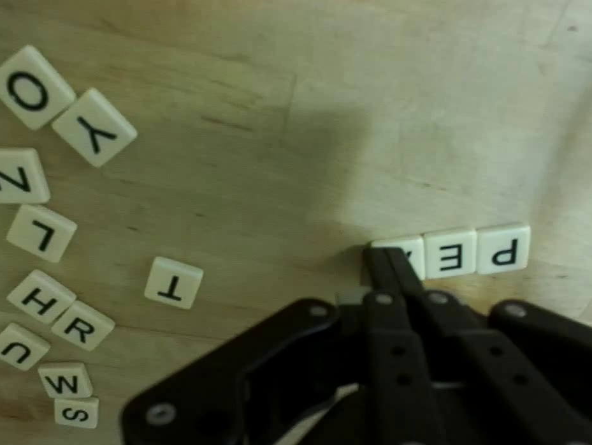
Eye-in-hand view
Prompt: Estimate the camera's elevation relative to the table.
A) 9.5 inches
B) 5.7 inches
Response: B

